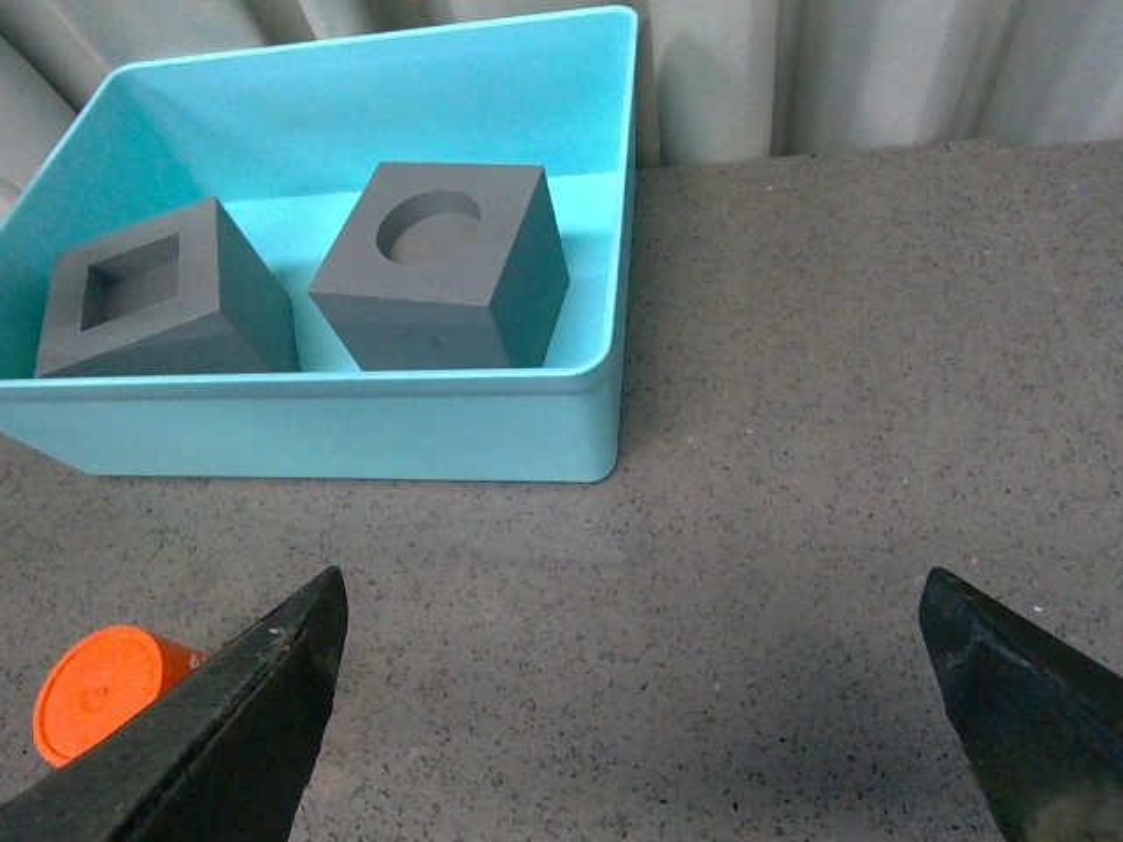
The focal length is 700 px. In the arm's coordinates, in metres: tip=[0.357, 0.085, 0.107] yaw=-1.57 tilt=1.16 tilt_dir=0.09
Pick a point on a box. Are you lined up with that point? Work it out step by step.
Box: pixel (278, 130)
Spot straight below the gripper: (687, 798)
Offset right in the picture ≈ -0.218 m
Offset up in the picture ≈ 0.369 m
Picture right, in the arm's axes = (cos(yaw), sin(yaw)) = (cos(-1.57), sin(-1.57)) = (0.001, -1.000)
Picture up, in the arm's axes = (-sin(yaw), cos(yaw)) = (1.000, 0.001)
Move = offset right × picture right + offset up × picture up = -0.218 × (0.001, -1.000) + 0.369 × (1.000, 0.001) = (0.369, 0.218) m
Target = tip + move = (0.357, 0.085) + (0.369, 0.218) = (0.726, 0.303) m
Length of the move = √(0.369² + 0.218²) = 0.429 m
Lined up (within 0.02 m)? 0.429 ≥ 0.02, so no
